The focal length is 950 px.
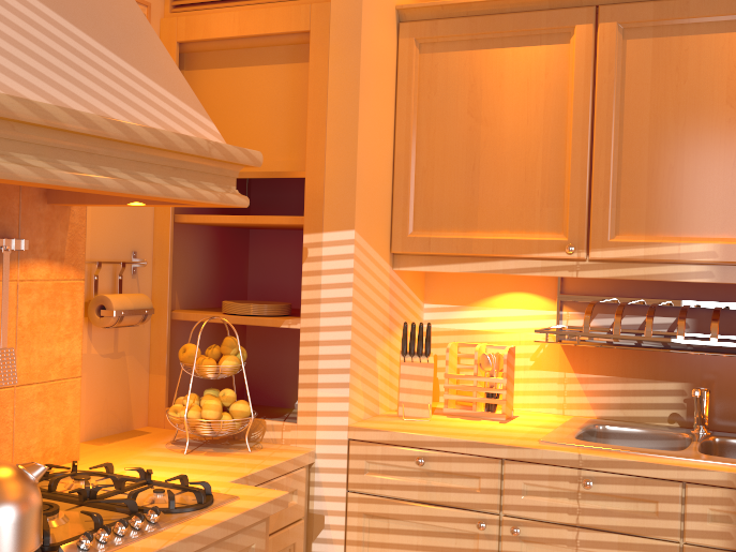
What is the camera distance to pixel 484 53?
284 cm

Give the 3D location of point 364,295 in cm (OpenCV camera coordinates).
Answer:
(-1, 6, 279)

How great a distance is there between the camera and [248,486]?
2.29 m

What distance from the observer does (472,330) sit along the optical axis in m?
3.19

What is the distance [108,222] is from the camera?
2780 mm

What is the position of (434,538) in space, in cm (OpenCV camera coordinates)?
(18, 72, 263)

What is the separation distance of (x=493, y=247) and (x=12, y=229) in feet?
4.45

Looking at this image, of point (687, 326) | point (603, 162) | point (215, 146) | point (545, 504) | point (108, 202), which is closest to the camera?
point (215, 146)

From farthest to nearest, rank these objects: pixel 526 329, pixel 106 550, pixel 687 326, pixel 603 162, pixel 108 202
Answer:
1. pixel 526 329
2. pixel 687 326
3. pixel 603 162
4. pixel 108 202
5. pixel 106 550

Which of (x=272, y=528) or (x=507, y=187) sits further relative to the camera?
(x=507, y=187)

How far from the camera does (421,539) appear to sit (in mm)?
2642

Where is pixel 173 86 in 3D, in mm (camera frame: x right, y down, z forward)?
(-428, -416, 2063)

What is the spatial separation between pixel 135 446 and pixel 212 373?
0.31 m

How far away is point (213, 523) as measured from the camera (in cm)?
196

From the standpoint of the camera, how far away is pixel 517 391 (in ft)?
10.3

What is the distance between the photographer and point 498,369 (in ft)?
9.70

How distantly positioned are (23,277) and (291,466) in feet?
2.93

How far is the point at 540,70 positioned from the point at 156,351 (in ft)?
4.75

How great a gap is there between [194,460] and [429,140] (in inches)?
46.4

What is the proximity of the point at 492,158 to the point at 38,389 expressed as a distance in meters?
1.44

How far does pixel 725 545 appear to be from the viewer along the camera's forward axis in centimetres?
233

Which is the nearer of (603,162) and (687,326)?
(603,162)
